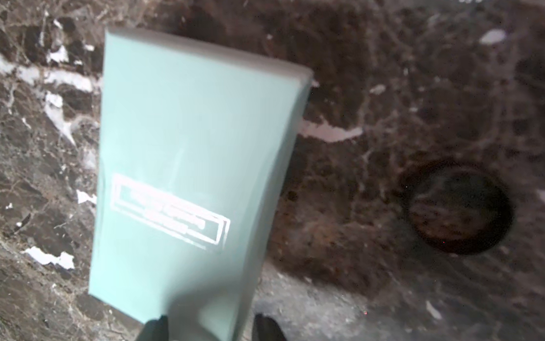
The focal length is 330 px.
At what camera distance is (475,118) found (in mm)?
91

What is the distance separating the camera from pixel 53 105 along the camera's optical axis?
0.379 feet

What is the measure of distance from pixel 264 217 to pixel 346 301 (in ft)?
0.159

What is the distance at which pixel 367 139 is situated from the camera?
97 mm

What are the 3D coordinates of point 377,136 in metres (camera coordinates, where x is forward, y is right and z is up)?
(0.097, 0.027, 0.009)

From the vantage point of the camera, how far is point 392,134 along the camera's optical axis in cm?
9.6

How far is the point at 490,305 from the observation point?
0.104m

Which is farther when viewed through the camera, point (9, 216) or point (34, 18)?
point (9, 216)

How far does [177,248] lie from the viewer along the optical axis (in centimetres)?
8.5

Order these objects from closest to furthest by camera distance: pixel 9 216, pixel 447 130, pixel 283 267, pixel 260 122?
pixel 260 122 < pixel 447 130 < pixel 283 267 < pixel 9 216

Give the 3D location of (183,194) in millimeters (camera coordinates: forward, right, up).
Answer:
(80, -22, -6)

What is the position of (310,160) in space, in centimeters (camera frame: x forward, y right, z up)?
(10.2, 1.0, 0.3)

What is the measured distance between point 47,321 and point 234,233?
141 mm

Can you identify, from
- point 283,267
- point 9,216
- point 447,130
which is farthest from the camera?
point 9,216

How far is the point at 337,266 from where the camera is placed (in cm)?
11.0

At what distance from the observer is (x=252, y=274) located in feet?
0.288

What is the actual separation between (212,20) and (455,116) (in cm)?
6.8

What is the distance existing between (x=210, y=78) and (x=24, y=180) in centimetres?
11.7

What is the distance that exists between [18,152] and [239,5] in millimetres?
114

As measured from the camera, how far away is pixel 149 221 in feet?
0.276

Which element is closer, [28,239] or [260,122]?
[260,122]

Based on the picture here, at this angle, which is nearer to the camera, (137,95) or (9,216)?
(137,95)

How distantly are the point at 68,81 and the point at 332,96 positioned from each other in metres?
0.095
